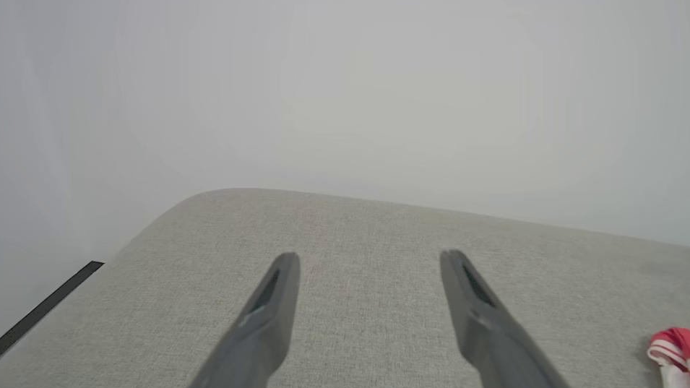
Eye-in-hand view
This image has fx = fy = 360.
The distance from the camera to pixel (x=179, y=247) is 38.1 centimetres.
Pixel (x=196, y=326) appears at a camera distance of 27.8 centimetres.
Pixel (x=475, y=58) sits 52.7 centimetres from the camera.
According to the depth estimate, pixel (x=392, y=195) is 64.9 centimetres from the camera.
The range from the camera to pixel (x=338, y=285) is 31.5 centimetres.
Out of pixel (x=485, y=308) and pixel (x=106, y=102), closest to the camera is pixel (x=485, y=308).
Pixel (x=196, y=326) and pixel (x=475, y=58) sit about 50.8 centimetres from each other.
